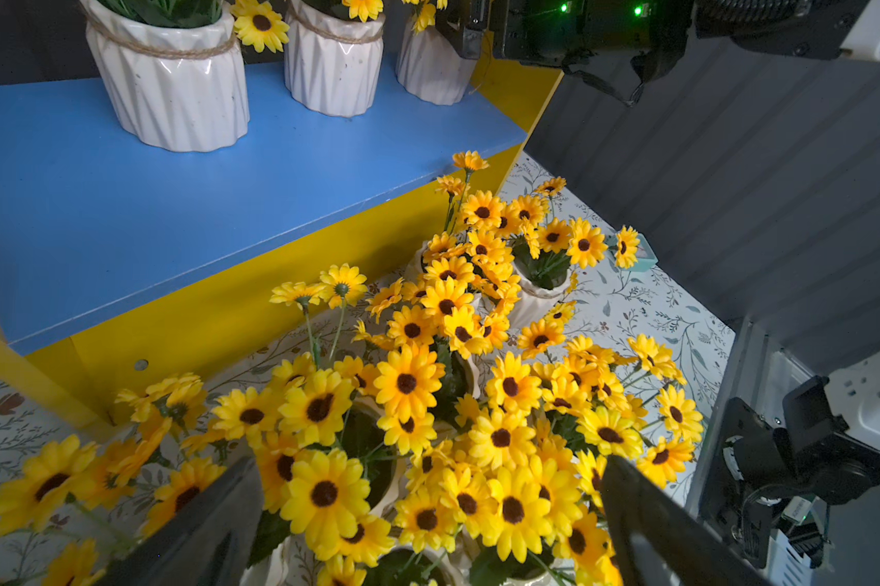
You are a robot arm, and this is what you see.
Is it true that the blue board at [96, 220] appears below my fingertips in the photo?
No.
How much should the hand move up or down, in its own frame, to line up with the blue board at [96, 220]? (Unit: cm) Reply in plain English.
In gripper coordinates, the vertical correction needed to align with the blue board at [96, 220] is 2.0 cm up.
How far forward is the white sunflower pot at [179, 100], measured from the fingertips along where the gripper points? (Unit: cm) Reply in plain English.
The remaining forward travel before the fingers are even with the white sunflower pot at [179, 100] is 19.7 cm.
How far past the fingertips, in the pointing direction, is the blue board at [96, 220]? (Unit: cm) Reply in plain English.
Only counting the approach direction, the blue board at [96, 220] is forward of the fingertip plane by 14.1 cm.
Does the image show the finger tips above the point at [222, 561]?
Yes.
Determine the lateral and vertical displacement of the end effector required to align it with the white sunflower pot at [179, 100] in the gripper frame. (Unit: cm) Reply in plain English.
Aligning the claw with the white sunflower pot at [179, 100] in gripper coordinates takes 16.9 cm to the left and 8.1 cm up.
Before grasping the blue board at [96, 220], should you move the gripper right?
No.
